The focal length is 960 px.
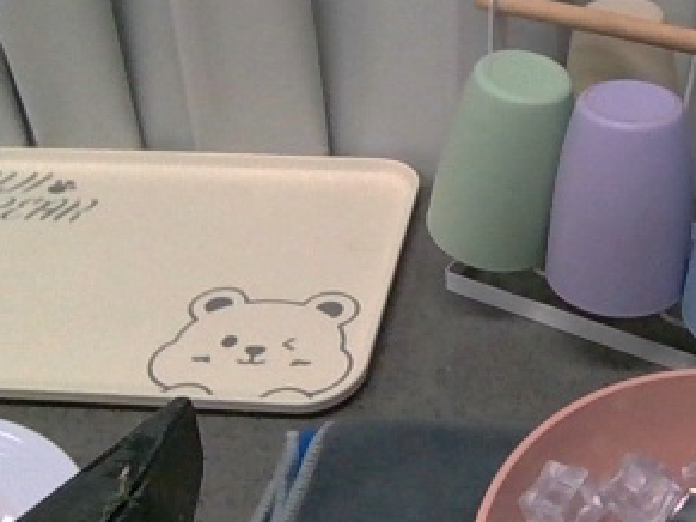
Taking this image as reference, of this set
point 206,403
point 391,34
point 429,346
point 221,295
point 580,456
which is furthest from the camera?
point 391,34

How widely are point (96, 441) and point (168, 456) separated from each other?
1.485 ft

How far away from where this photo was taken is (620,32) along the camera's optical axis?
52.1 centimetres

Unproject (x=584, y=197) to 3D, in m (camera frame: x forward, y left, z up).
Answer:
(0.464, -0.118, 0.032)

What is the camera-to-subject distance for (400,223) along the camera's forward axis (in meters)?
0.67

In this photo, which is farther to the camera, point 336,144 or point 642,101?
point 336,144

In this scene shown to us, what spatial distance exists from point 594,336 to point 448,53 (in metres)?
0.23

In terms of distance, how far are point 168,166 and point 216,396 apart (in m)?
0.28

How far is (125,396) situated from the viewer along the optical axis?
54.2 centimetres

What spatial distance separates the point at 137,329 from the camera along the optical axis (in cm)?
60.0

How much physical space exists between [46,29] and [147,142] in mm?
117

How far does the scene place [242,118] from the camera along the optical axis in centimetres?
73.2

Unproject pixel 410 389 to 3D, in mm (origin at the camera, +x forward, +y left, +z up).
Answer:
(535, -36, -71)

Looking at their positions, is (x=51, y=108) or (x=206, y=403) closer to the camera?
(x=206, y=403)

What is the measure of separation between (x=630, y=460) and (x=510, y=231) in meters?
0.18

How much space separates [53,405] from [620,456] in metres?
0.32

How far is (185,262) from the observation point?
656 mm

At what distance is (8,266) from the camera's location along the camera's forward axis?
0.67 metres

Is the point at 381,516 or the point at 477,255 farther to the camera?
the point at 477,255

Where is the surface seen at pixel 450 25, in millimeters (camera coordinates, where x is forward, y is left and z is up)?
(643, -71, 162)

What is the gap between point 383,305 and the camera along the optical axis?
595 millimetres

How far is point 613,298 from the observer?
1.579 ft

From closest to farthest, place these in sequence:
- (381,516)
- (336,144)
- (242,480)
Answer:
(381,516) < (242,480) < (336,144)
